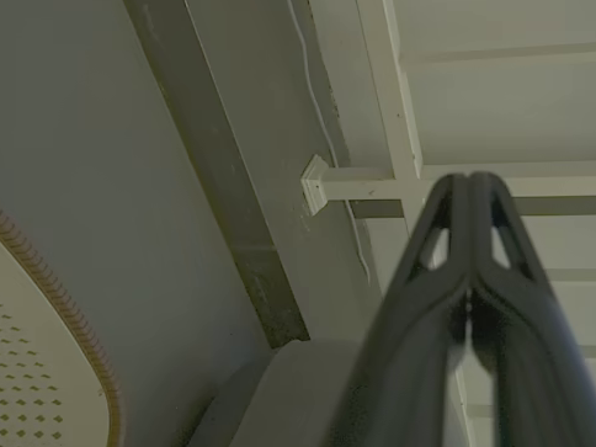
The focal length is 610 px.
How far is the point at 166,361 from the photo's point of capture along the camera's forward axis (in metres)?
0.803

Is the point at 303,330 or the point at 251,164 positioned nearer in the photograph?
the point at 251,164

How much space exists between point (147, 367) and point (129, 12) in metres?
0.409

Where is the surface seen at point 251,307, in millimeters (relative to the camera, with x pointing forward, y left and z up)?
(982, 65, -126)

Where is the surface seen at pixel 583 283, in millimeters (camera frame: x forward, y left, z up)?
(945, -472, -106)

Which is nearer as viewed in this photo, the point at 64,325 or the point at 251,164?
the point at 64,325

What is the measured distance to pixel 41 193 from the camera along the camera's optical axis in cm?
62.8

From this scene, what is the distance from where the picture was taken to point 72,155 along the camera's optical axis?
2.166 ft

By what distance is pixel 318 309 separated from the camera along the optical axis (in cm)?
103.1

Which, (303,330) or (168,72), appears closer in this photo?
(168,72)

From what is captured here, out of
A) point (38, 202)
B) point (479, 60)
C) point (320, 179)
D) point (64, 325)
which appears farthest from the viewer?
point (320, 179)

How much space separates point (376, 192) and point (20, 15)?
533mm

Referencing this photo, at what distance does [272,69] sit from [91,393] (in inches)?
20.25

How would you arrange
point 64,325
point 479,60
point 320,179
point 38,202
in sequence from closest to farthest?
point 64,325 < point 38,202 < point 479,60 < point 320,179

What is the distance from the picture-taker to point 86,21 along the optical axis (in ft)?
2.197

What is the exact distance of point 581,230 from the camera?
1.071 m

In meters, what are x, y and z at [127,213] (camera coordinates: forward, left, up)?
(0.732, 0.184, 0.014)

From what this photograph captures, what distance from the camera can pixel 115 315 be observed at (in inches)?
28.41

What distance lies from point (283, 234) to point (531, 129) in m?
0.507

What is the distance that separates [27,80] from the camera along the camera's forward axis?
60.7 centimetres

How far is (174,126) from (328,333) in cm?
46.0

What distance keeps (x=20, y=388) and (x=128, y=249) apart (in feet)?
0.752

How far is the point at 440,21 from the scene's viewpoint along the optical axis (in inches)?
39.02
